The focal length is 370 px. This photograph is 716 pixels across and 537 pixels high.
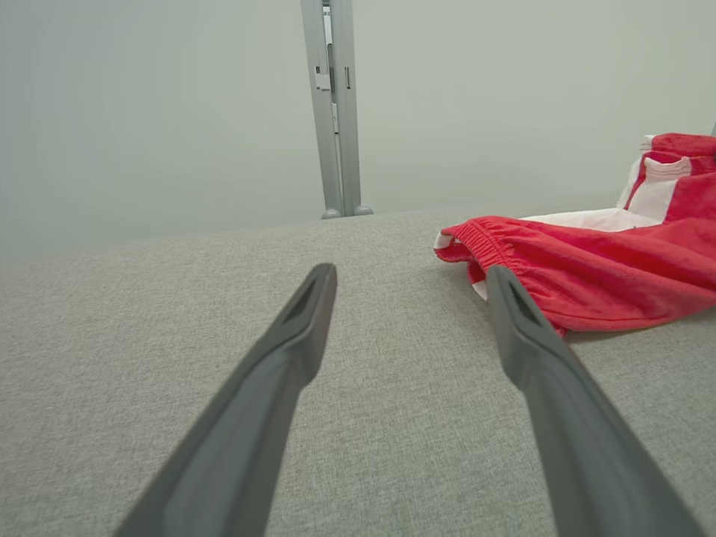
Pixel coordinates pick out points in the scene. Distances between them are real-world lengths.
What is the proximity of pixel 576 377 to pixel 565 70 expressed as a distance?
82.8cm

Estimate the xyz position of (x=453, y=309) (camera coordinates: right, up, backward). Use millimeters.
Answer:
(72, -30, -268)

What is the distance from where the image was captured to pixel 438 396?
0.21m

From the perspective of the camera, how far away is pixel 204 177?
683 mm

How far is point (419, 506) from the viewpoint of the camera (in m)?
0.17

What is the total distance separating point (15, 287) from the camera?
347 millimetres

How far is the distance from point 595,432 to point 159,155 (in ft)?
2.42

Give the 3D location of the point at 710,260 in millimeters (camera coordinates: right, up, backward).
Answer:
(247, 5, -222)

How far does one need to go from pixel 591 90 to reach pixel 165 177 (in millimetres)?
864

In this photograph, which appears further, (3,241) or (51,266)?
(3,241)

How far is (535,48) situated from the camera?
2.105 feet

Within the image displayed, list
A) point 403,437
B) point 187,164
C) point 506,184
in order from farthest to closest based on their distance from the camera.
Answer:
point 506,184 → point 187,164 → point 403,437

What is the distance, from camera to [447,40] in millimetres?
616

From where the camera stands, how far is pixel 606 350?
22.6cm

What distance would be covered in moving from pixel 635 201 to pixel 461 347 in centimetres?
25.8

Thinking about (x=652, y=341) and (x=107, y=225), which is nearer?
(x=652, y=341)

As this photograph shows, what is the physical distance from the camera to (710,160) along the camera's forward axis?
28.0 centimetres

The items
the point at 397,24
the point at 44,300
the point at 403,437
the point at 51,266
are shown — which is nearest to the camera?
the point at 403,437

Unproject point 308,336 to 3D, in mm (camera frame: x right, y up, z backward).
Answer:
(-11, -15, -82)

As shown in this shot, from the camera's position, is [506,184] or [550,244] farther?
[506,184]

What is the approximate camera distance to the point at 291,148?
2.233ft

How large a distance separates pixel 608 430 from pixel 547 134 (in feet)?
2.77

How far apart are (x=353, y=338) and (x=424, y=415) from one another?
0.07 metres
